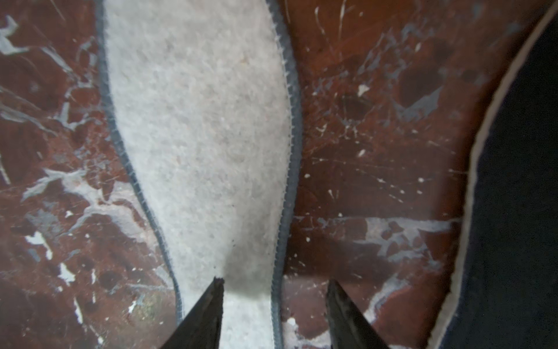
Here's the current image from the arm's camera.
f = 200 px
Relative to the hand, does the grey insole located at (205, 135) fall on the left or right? It's left for the grey insole located at (205, 135).
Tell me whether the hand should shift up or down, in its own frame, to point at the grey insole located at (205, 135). You'd move up.
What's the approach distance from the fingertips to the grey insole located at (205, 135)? About 0.9 inches.
